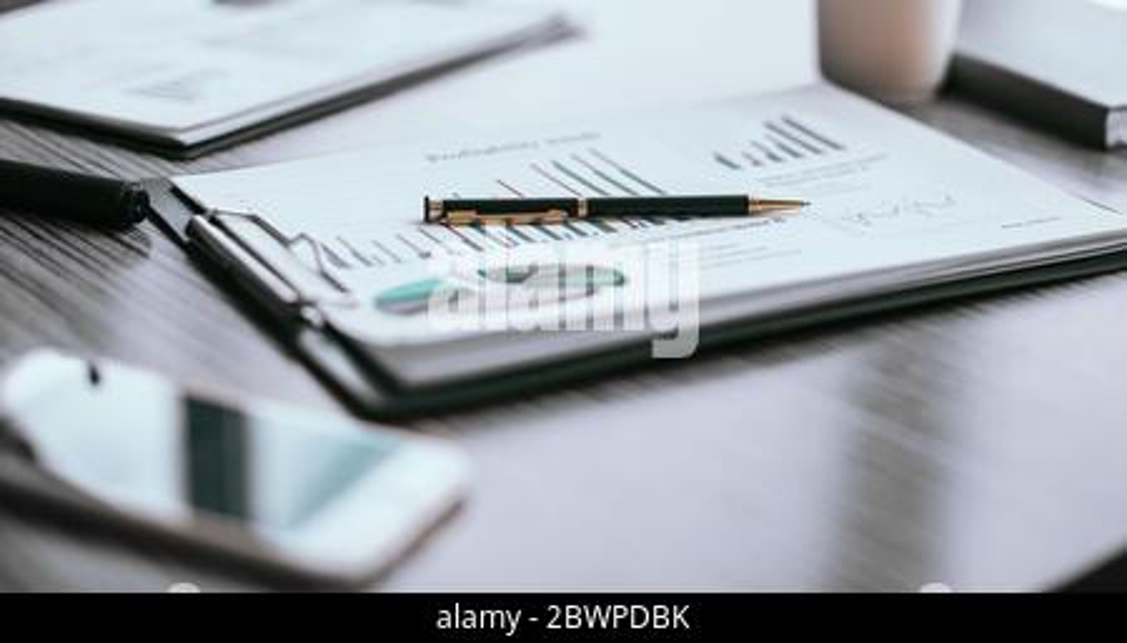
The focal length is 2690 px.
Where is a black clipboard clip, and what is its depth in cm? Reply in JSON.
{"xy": [271, 263], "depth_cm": 90.9}
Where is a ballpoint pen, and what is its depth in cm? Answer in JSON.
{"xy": [599, 211], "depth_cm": 95.7}
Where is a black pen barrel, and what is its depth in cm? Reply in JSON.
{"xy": [669, 206], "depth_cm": 96.1}
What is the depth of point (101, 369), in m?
0.842
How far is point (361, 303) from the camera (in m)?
0.878
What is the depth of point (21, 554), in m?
0.769
